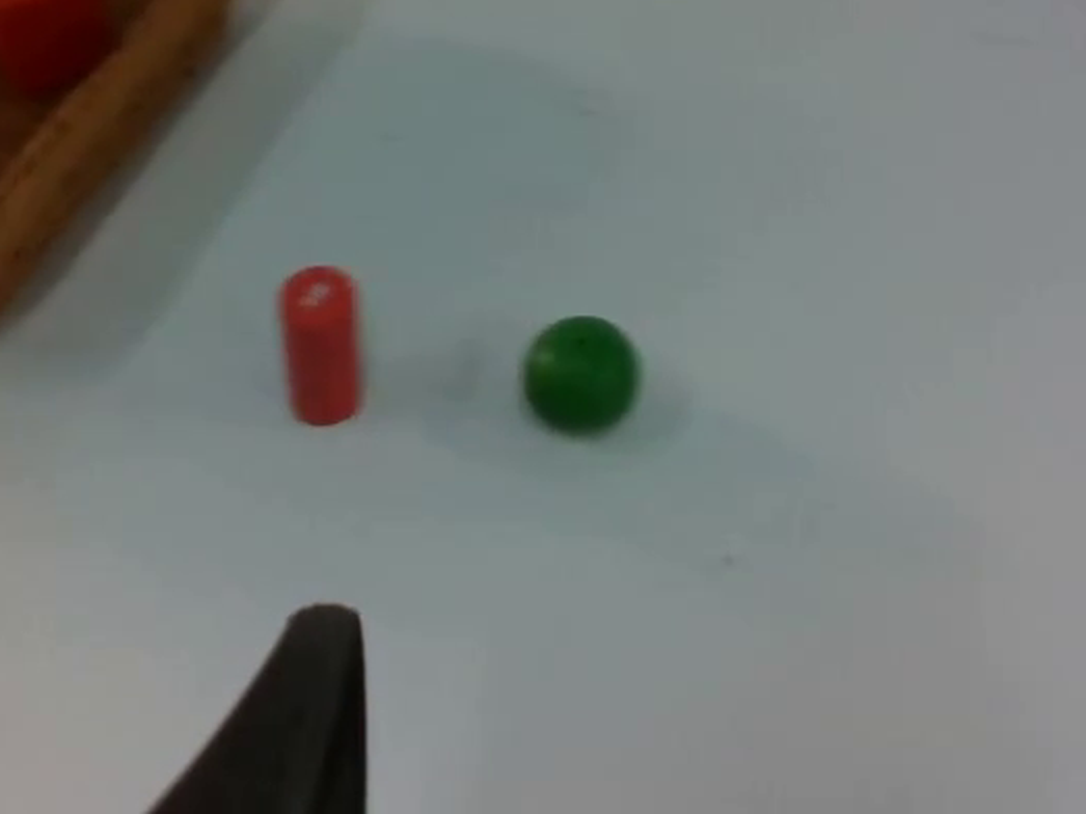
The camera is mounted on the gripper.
Is the red cylinder too wide for the fingers, given they open to 10 millimeters? yes
Toward which side of the image, left or right, must the red cylinder move to be horizontally centred? right
